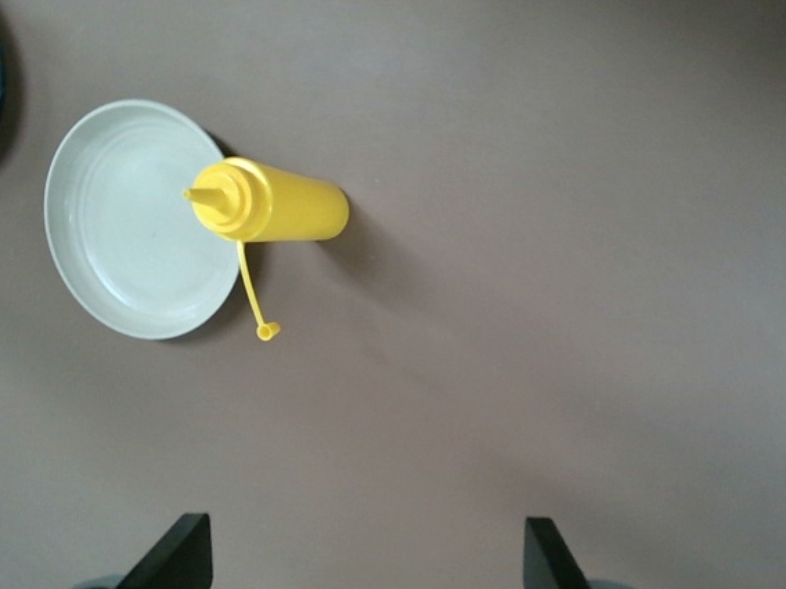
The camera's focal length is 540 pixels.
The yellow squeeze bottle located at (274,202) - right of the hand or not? No.
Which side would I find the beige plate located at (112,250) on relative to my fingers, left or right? Left.
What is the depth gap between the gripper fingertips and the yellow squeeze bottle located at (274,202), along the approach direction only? 5.5 in.
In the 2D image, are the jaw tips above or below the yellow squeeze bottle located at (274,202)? Below.
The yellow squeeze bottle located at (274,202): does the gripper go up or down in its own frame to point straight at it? Up.
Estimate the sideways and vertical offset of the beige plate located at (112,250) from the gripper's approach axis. Left 9.9 in / up 3.8 in.
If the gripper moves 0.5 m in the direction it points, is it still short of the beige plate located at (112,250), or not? No.
